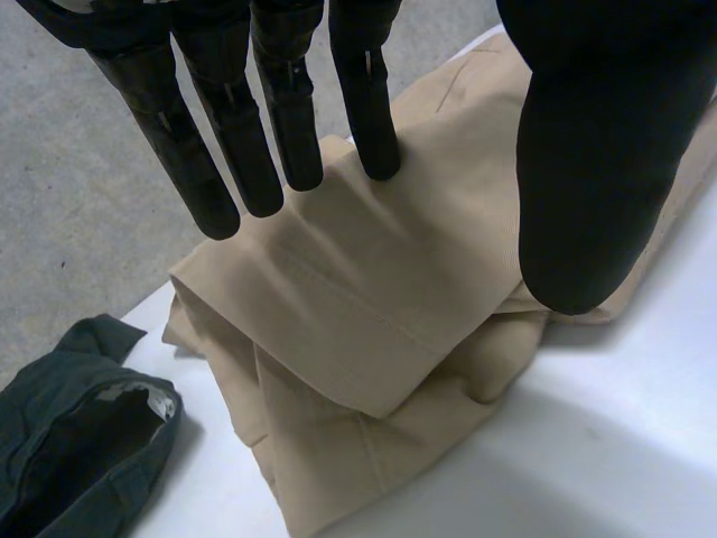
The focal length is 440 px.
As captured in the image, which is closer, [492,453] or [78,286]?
[492,453]

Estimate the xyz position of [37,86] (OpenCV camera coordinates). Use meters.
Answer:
(-0.389, -0.225, 0.526)

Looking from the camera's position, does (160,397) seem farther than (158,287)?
No

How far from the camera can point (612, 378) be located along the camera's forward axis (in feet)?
0.53

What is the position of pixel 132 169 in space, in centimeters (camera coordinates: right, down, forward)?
(-30.7, -13.9, 59.1)

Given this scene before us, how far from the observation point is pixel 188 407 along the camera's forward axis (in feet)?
0.93

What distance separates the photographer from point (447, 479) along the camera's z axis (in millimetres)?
157

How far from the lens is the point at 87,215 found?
1.873 feet

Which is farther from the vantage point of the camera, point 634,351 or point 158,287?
point 158,287

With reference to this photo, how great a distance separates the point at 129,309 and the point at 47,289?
0.324 ft

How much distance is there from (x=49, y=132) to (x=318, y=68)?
39.3 centimetres

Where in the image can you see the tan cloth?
[370, 325]

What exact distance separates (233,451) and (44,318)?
479 millimetres

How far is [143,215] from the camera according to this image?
1.987 ft

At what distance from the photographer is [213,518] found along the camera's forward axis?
196 millimetres

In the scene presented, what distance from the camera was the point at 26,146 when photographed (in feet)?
1.73

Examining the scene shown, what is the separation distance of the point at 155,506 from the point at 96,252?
18.09 inches

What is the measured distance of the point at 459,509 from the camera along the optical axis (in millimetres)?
147
